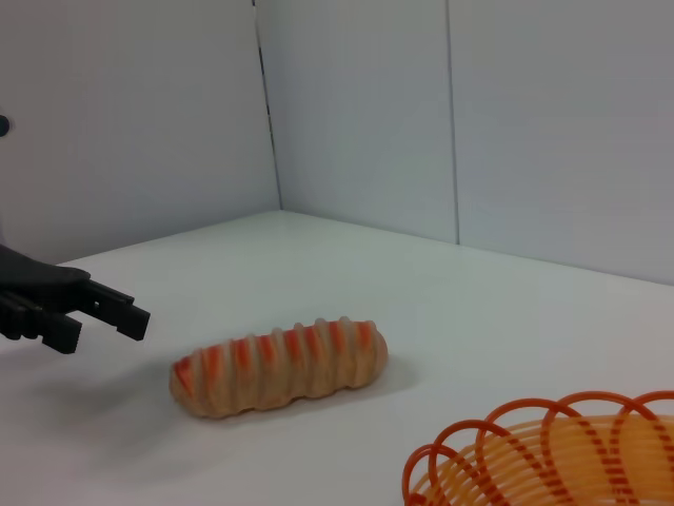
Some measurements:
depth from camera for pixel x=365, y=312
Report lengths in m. approx. 0.56 metres
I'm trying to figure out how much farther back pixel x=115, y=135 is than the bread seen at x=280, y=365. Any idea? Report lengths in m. approx. 0.47 metres
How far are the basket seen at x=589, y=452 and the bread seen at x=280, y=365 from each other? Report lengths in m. approx. 0.20 metres
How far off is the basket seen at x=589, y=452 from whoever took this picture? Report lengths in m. approx. 0.29 metres
